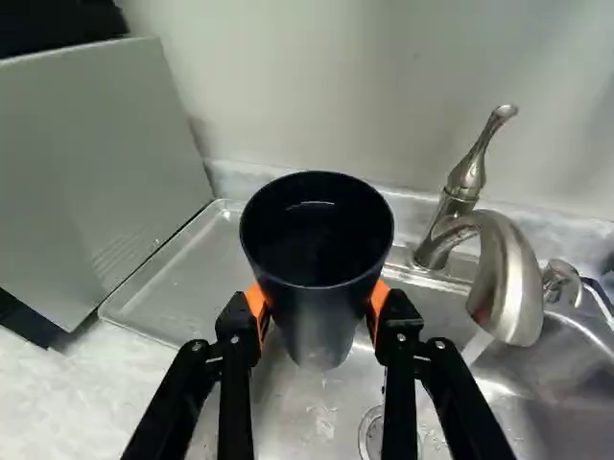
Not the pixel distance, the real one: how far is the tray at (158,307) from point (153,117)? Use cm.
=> about 29.9 cm
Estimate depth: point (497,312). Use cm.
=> about 16.9 cm
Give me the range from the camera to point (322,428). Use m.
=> about 0.421 m
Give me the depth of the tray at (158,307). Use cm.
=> about 36.5 cm
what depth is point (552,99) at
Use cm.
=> about 31.0 cm
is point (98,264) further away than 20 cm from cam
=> yes
